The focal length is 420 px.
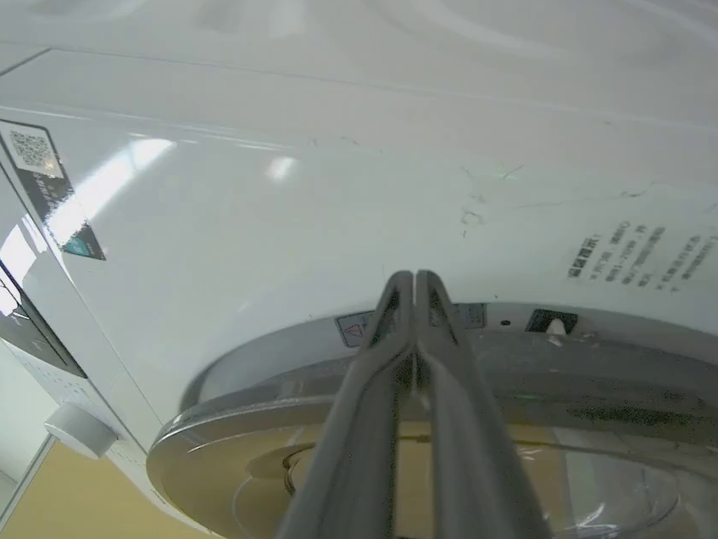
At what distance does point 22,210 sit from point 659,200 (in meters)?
0.26

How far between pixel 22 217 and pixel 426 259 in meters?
0.19

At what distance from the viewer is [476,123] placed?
0.507 ft

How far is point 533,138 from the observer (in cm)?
14.6

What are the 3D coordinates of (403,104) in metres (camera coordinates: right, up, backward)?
(0.018, 0.065, -0.163)

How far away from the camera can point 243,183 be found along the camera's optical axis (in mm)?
165

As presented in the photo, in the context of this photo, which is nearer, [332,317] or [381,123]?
[381,123]

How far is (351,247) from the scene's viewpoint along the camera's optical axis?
17.4 centimetres

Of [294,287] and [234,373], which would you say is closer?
[294,287]

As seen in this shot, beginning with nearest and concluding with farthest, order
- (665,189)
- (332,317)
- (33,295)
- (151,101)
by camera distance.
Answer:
(665,189), (151,101), (332,317), (33,295)

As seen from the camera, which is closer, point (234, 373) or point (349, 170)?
point (349, 170)

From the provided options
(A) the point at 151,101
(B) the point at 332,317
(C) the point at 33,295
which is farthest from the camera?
(C) the point at 33,295

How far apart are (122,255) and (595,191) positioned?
206 millimetres

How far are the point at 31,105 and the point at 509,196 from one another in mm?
181

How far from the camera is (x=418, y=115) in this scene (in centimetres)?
15.8

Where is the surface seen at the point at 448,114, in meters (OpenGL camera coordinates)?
(0.035, 0.061, -0.159)

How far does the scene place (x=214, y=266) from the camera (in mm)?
200

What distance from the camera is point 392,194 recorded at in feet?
0.50

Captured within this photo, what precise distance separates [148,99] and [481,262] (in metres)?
0.14

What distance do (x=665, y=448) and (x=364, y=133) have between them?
166 mm

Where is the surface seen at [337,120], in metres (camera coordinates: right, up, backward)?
(-0.008, 0.056, -0.158)

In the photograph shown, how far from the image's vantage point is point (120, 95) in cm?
17.1

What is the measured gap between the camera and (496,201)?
144 mm
